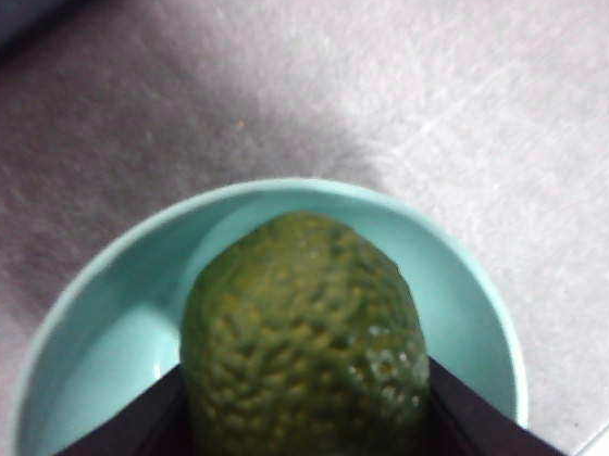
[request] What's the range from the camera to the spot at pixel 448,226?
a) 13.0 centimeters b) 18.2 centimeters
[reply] b
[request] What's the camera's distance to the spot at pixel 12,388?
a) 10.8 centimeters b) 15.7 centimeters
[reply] b
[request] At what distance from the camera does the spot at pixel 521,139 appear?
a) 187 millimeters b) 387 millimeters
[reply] a
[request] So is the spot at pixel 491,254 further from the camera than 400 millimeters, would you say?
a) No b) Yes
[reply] a
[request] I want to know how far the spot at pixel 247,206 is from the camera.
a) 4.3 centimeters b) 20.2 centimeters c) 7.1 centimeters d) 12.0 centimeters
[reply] d
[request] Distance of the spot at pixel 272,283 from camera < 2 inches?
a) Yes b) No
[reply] b
